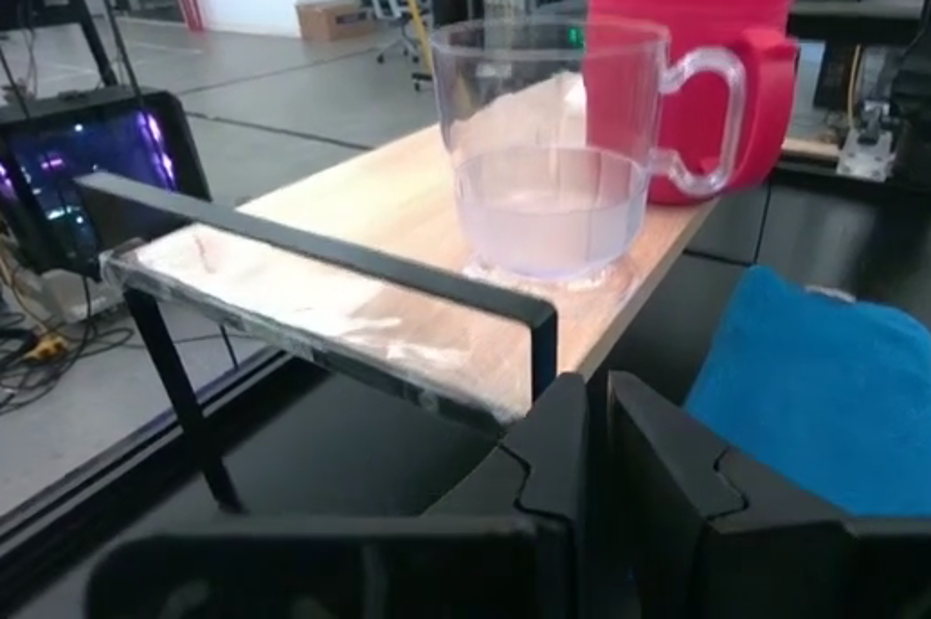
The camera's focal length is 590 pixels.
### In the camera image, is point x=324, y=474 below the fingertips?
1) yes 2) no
1

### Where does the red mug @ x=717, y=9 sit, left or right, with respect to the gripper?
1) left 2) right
2

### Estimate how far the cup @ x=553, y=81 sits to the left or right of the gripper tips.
0.8 centimetres to the left

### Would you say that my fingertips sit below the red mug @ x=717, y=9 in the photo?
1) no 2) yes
2

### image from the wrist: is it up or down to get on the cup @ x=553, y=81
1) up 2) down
1

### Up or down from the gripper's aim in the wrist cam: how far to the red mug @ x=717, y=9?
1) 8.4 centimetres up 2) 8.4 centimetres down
1

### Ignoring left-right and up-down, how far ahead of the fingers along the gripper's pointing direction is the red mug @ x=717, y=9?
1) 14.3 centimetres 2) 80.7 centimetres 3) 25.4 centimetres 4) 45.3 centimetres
1

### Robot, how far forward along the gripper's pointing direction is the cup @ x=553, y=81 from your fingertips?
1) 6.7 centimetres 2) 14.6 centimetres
1

